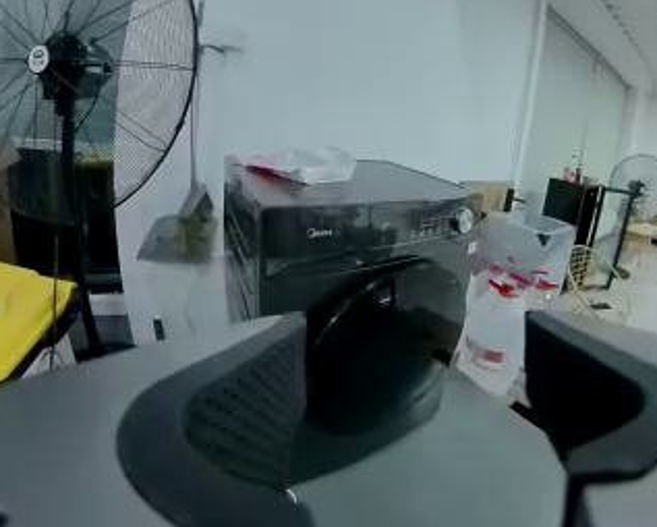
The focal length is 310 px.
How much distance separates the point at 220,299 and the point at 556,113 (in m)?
3.124

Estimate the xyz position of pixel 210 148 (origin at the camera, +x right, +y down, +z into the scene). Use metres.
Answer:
(-0.460, -0.403, 1.142)

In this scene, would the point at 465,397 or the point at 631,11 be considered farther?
the point at 631,11

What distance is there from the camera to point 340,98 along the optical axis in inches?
49.08

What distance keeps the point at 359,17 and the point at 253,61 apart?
0.515 m

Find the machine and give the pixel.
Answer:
(357, 250)

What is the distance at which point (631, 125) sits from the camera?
318.2cm

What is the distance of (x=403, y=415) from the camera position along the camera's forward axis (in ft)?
3.265

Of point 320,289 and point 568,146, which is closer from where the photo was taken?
point 320,289

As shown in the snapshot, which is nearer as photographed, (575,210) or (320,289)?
(320,289)

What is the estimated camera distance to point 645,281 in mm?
2552

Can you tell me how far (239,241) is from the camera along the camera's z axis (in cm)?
76.3

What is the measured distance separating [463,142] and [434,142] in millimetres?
256

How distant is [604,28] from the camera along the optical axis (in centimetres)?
183.4

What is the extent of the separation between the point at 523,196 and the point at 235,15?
2624 mm

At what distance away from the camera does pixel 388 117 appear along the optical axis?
1.381m

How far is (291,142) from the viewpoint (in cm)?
125.7

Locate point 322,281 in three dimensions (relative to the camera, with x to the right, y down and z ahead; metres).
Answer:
(-0.012, 0.035, 0.645)
